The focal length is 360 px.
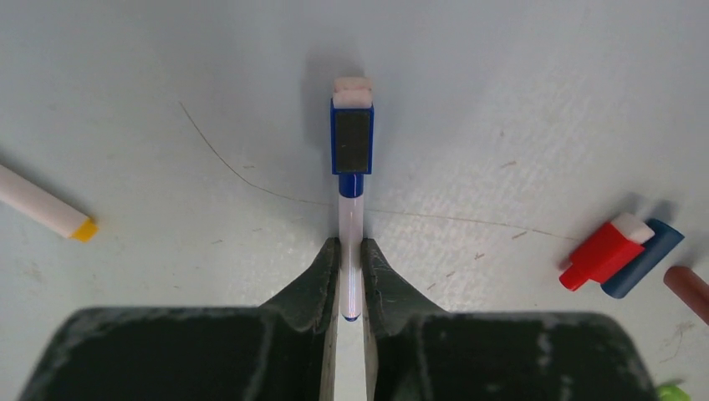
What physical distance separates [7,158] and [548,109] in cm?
18.4

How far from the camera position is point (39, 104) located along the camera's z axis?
4.36 inches

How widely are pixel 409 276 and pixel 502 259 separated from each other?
4.2 cm

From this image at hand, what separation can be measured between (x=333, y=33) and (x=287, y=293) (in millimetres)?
74

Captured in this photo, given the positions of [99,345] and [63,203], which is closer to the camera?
[99,345]

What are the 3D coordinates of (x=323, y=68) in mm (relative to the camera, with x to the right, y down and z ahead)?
(-10, -40, 109)

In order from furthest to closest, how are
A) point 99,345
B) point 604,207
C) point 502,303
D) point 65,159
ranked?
point 502,303 > point 604,207 > point 65,159 > point 99,345

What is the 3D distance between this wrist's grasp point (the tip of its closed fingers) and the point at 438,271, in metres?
0.044

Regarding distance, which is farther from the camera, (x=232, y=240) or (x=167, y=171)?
(x=232, y=240)

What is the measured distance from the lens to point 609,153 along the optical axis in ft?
0.435

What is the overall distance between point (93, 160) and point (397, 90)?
0.349 ft

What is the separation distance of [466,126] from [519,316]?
0.098 m

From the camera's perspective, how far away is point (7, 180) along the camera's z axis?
121 millimetres

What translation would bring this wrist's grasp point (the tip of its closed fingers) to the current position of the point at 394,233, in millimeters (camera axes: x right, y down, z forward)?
(18, -4, 0)

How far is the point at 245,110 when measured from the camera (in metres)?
0.116

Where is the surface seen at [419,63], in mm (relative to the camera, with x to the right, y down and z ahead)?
(19, -42, 110)

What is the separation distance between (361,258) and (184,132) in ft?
0.236

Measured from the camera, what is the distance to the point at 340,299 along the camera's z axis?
8.3 centimetres

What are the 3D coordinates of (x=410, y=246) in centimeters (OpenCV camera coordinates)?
(2.3, 2.0, 15.4)

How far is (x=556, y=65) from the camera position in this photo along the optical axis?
0.113 metres

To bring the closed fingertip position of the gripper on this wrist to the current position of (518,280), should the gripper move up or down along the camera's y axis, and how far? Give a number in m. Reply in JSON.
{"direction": "down", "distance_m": 0.020}

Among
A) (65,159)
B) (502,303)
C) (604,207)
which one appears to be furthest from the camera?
(502,303)

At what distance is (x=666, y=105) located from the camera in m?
0.123

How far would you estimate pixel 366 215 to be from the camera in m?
0.143

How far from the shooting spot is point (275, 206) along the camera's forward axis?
13.8 centimetres

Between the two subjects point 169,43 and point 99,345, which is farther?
point 169,43

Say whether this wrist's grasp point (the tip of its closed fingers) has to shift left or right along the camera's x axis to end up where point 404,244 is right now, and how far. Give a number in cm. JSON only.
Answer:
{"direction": "right", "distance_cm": 2.2}
